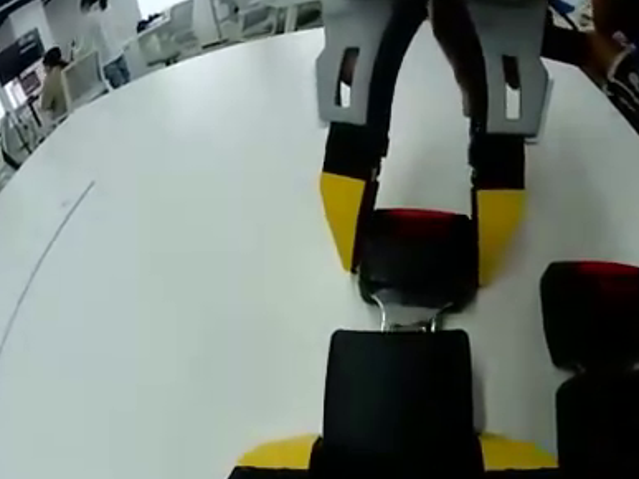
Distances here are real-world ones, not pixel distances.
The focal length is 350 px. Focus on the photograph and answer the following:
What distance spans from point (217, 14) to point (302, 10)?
142.7 cm

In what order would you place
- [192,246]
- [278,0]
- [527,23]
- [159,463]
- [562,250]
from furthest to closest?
[278,0], [192,246], [562,250], [159,463], [527,23]

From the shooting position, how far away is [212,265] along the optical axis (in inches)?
8.29

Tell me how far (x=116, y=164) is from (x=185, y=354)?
11.54 inches

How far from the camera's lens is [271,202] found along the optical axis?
23.7 centimetres

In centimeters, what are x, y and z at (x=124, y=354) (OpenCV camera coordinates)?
(-12.2, 6.4, 18.1)

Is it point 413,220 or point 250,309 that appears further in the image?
point 250,309

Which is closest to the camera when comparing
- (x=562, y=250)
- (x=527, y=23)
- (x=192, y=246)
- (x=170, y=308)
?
(x=527, y=23)

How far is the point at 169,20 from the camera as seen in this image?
2.817m

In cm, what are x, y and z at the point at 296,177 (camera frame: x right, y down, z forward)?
(-1.7, -4.4, 24.9)

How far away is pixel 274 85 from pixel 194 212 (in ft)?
0.708

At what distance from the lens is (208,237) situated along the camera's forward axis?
0.228 m

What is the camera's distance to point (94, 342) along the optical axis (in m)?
0.192

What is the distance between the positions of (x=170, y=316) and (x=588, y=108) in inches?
15.69

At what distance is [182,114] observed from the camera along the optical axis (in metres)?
0.401

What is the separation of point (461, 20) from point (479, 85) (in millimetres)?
36

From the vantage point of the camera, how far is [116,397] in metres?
0.163

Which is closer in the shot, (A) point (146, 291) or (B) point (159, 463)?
(B) point (159, 463)

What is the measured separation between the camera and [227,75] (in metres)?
0.472

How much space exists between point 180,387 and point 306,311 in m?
0.078

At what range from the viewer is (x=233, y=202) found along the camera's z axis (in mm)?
246

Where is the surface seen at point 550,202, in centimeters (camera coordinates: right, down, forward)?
(14.4, -2.6, 18.6)
